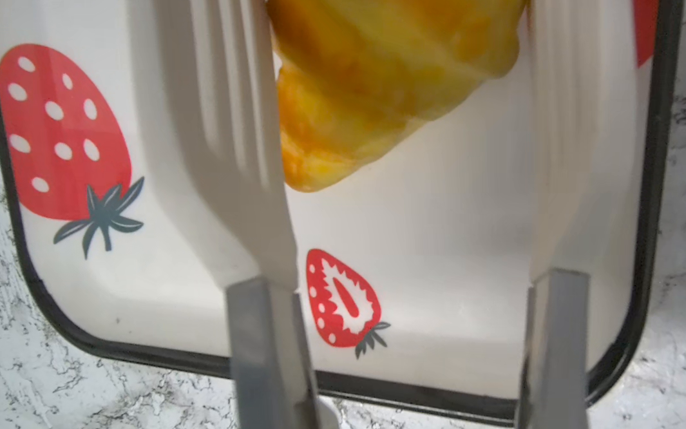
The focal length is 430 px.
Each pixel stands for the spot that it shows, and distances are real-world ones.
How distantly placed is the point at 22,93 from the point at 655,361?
0.278m

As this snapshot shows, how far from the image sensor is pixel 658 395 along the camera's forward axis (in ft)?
0.413

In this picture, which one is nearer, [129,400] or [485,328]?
[485,328]

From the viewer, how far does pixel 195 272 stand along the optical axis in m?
0.206

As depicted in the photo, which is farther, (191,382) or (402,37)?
(191,382)

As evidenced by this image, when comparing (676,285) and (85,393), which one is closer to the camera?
(676,285)

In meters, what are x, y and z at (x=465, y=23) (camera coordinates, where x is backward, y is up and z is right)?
(-0.098, 0.040, 0.028)

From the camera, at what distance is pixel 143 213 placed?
21.4cm

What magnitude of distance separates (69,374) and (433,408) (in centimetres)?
21.1

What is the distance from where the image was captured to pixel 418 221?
0.511ft

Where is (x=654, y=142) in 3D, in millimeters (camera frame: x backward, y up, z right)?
(-107, 19, 86)

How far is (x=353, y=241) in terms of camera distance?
0.554 ft

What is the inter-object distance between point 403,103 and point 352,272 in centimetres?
7.6

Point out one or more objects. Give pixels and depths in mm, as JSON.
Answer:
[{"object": "golden toy croissant", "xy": [395, 18], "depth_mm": 101}]

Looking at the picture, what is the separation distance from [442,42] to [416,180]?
5.9 cm

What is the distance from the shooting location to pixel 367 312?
0.170 m

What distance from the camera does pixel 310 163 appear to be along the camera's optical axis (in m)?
0.134

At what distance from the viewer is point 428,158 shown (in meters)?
0.151
